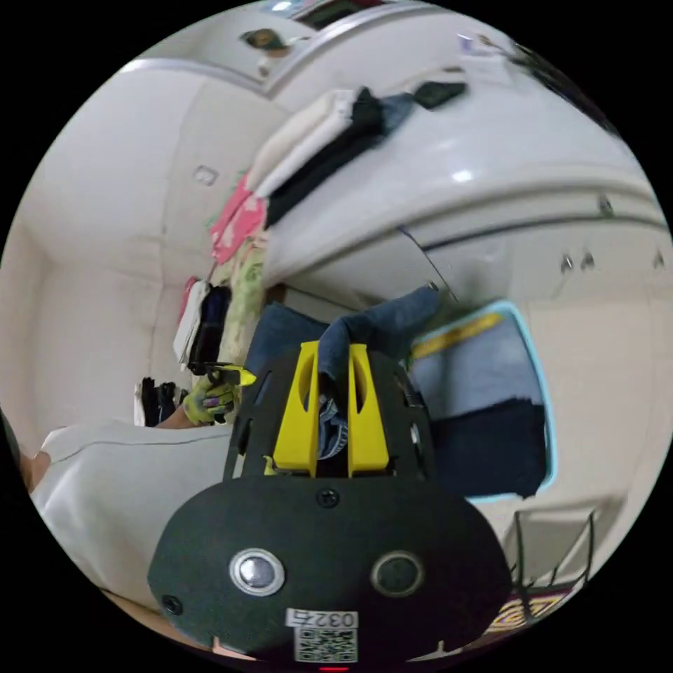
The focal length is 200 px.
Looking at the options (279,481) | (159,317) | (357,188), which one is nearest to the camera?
(279,481)

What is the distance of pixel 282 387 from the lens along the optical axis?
84 mm

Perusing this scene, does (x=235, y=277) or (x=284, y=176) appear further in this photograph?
(x=235, y=277)

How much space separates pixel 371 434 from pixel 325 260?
1.247ft

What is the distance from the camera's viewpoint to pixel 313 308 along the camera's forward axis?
1.895ft

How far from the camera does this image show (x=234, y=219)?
0.58 m

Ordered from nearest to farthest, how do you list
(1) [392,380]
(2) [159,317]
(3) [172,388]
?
1. (1) [392,380]
2. (3) [172,388]
3. (2) [159,317]

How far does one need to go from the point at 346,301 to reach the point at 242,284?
320mm

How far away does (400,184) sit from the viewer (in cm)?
20.4

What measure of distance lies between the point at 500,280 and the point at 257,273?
2.072 feet

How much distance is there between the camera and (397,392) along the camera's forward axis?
0.08 metres

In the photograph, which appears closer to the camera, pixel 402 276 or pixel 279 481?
pixel 279 481

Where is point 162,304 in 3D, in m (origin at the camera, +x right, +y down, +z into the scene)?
(-1.311, -0.293, 1.141)

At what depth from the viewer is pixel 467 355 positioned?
402 millimetres

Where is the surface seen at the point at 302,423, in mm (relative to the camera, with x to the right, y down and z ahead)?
(-12, 30, 71)

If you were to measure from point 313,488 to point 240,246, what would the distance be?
737mm

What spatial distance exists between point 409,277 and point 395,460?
0.46m

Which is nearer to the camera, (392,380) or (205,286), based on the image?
(392,380)

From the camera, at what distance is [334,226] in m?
0.29

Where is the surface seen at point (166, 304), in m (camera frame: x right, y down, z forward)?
(-1.285, -0.294, 1.163)

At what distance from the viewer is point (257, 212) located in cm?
50.5

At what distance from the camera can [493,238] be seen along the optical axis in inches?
9.87

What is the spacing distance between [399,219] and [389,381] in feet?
0.78
